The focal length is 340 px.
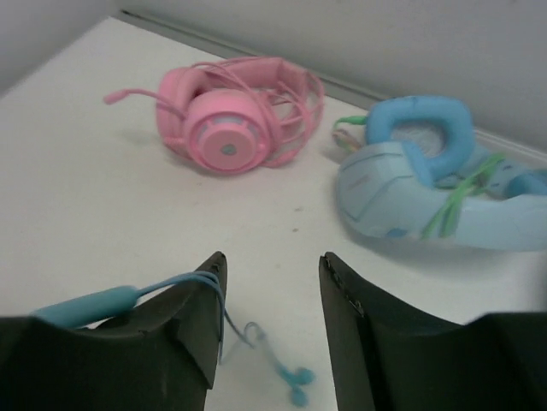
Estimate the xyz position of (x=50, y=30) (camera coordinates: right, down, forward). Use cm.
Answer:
(-46.0, -35.9, 67.4)

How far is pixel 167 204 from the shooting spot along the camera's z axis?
0.419 metres

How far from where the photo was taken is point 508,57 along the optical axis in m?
0.383

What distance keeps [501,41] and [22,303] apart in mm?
614

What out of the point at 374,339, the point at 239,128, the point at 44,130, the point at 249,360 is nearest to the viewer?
the point at 374,339

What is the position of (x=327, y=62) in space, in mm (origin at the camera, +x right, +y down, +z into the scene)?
(79, -230, 531)

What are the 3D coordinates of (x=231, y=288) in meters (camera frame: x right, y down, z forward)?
(-0.049, 0.086, 0.357)

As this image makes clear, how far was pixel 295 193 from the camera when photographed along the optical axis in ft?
1.337

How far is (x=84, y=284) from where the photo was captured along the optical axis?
0.376 metres

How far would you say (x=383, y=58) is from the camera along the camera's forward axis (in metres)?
0.473

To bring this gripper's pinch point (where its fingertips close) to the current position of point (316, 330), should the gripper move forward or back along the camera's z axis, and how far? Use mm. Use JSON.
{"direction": "forward", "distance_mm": 179}

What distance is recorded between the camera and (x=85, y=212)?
0.426 m

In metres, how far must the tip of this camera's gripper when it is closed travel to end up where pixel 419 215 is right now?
0.167

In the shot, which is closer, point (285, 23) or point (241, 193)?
point (241, 193)

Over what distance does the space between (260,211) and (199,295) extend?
0.306 m

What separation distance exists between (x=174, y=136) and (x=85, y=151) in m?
0.183

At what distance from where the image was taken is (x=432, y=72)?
0.446 m

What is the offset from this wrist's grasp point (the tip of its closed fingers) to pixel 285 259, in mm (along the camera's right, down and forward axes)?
(10, 33, 219)

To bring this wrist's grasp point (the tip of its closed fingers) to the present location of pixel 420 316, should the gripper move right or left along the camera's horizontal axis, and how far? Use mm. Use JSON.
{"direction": "right", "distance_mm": 36}

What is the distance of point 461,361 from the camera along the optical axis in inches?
1.68

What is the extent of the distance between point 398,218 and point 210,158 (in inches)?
8.49

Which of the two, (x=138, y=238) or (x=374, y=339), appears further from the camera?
(x=138, y=238)

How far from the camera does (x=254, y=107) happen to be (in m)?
0.362

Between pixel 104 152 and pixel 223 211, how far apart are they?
21.0cm

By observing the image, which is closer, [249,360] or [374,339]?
[374,339]

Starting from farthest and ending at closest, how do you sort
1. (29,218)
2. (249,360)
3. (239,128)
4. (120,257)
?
(29,218)
(120,257)
(239,128)
(249,360)

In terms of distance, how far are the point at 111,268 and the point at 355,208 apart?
0.281 m
